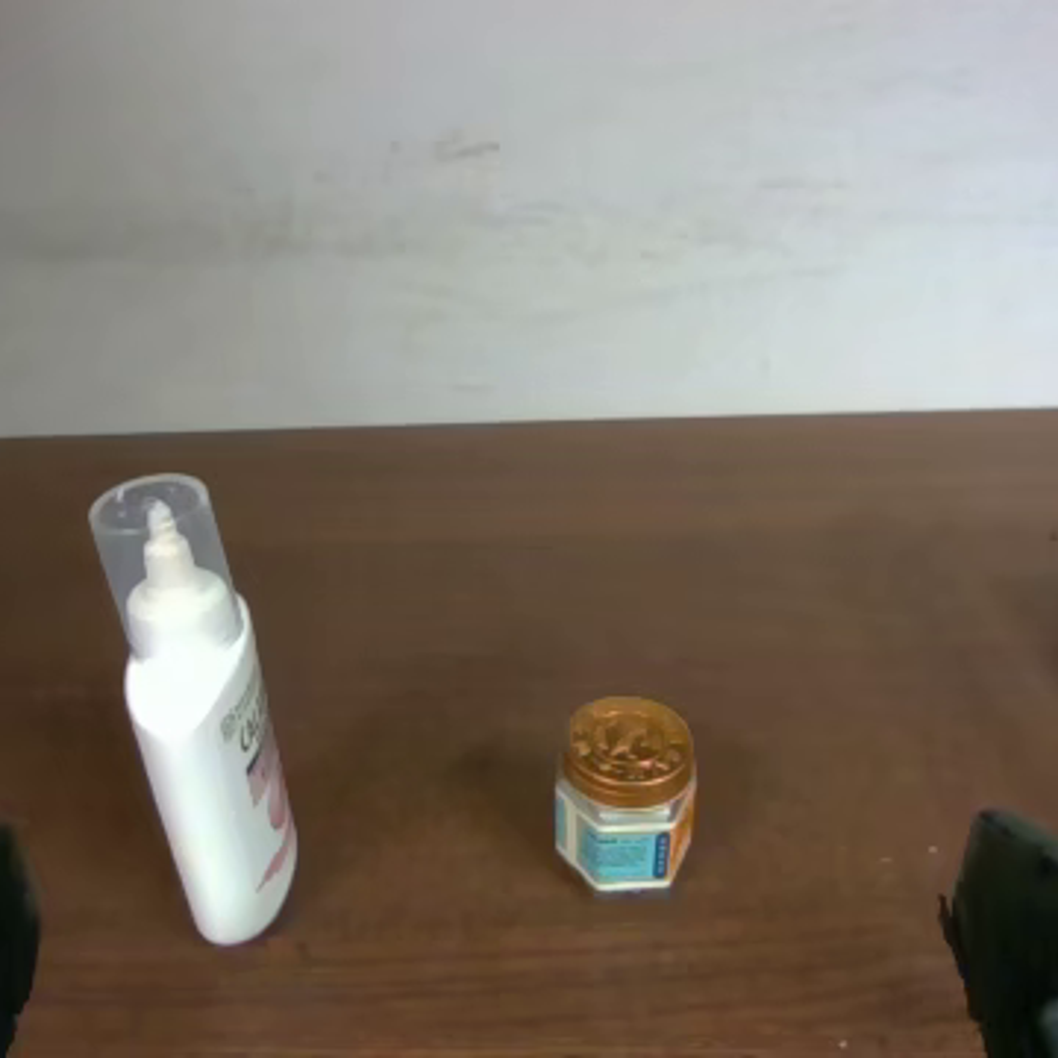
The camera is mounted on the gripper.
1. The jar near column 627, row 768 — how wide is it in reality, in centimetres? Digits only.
4.1
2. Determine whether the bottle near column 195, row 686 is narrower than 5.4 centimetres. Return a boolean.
true
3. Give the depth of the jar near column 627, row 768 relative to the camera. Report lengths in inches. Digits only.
11.1
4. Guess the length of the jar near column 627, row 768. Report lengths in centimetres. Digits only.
5.9
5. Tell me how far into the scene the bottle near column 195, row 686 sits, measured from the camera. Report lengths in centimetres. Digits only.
24.0
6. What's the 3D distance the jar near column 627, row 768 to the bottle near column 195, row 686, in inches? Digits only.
4.9
